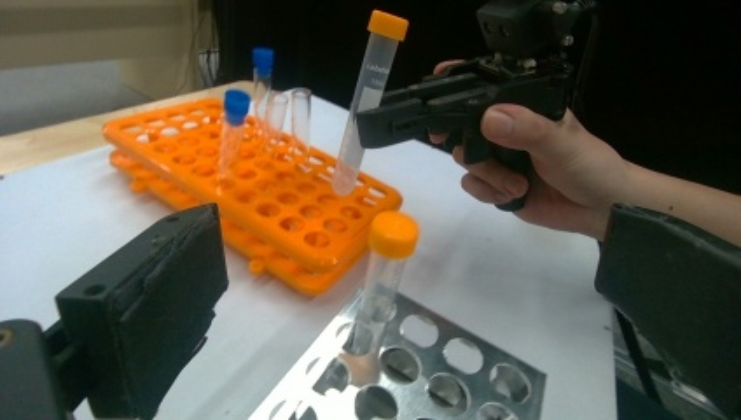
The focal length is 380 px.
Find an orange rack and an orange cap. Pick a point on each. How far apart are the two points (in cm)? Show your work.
Orange rack: pixel (294, 226), depth ≈ 27.9 cm
Orange cap: pixel (394, 230), depth ≈ 15.8 cm
Offset across the image ≈ 6.6 cm
Depth offset = 27.9 − 15.8 = 12.1 cm
Distance = √(offset across the image² + depth offset²) = √(6.6² + 12.1²) = 13.8 cm
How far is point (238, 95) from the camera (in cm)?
23.9
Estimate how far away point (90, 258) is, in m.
0.27
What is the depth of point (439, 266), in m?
0.34
